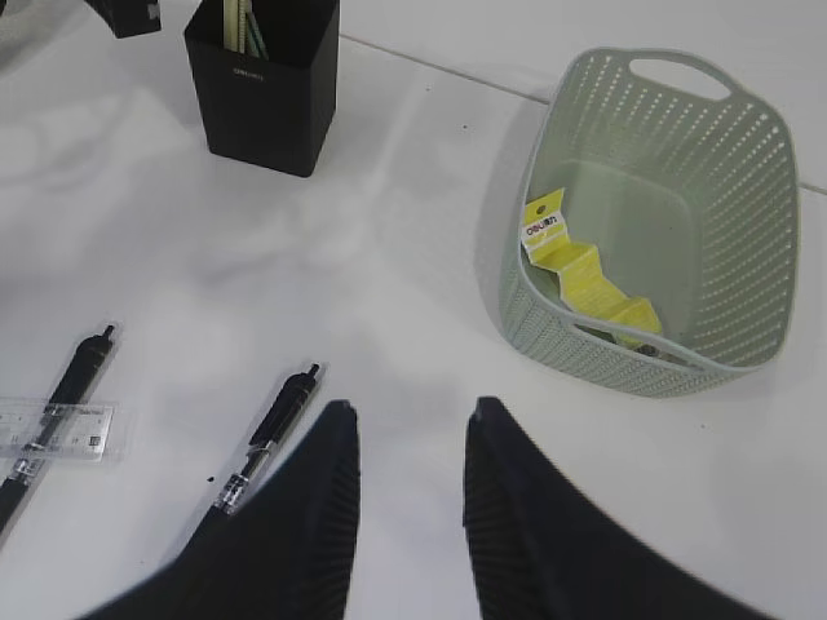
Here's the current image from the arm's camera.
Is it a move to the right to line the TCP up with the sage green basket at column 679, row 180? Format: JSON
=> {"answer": true}
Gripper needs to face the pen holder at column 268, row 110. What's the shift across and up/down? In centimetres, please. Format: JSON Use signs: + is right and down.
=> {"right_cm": -8.2, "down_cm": -0.9}
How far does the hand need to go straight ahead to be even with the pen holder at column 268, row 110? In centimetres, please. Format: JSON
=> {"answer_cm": 30.7}
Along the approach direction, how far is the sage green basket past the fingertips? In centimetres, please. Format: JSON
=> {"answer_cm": 36.0}
